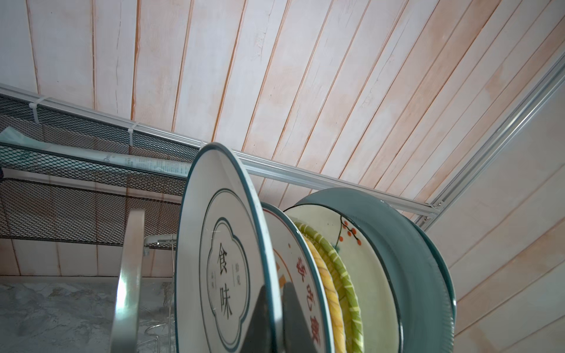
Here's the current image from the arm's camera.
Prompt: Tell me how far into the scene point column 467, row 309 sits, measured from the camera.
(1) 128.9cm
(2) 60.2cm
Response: 2

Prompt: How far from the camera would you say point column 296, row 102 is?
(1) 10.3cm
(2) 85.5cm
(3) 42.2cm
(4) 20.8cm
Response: 3

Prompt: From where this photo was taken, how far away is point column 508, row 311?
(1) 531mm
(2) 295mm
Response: 1

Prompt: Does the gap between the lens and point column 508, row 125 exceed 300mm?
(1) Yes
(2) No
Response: 1

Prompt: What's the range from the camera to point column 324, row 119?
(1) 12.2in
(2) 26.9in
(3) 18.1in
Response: 3

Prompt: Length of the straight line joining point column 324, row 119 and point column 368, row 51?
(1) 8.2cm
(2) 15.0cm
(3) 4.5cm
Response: 2

